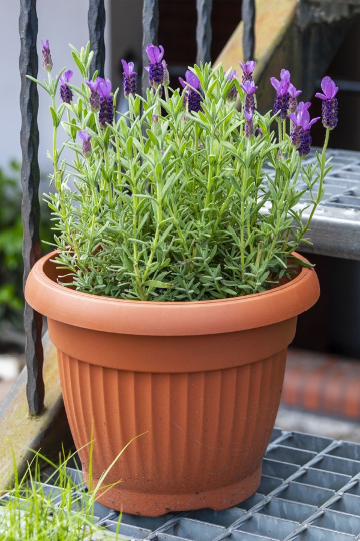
(1) Width of the lavender plant please.
Solution: 272 mm
(2) Estimate the distance from the camera to the pot base.
Solution: 1131 mm
(3) From the image, estimate how long the drainage grate slot seen at (306, 494) really is.
Solution: 59 mm
(4) How long is it, the pot base?
Solution: 167 mm
